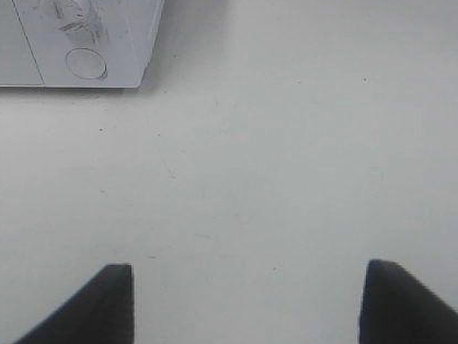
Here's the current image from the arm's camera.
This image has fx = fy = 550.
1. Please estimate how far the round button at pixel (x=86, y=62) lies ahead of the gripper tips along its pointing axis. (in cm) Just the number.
40.8
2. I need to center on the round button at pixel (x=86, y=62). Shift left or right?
left
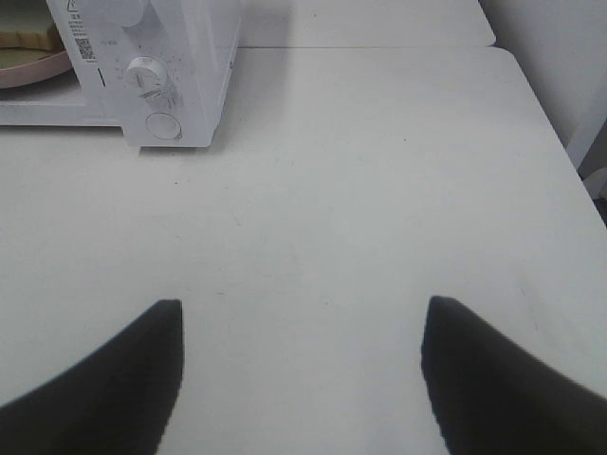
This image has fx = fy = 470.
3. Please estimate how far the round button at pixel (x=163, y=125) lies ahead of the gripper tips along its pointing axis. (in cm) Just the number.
40.8
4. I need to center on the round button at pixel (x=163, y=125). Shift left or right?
left
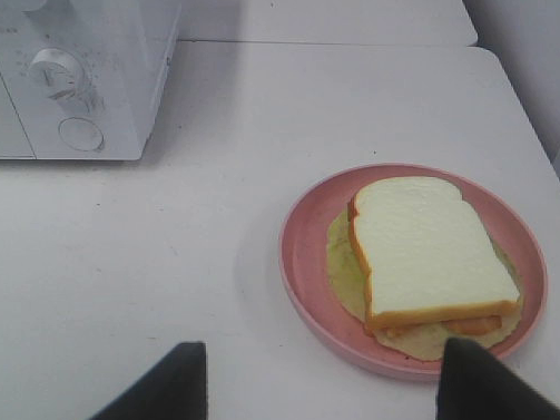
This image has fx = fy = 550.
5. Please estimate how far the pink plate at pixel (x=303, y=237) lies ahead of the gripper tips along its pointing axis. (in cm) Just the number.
32.6
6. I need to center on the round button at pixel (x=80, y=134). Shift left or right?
left
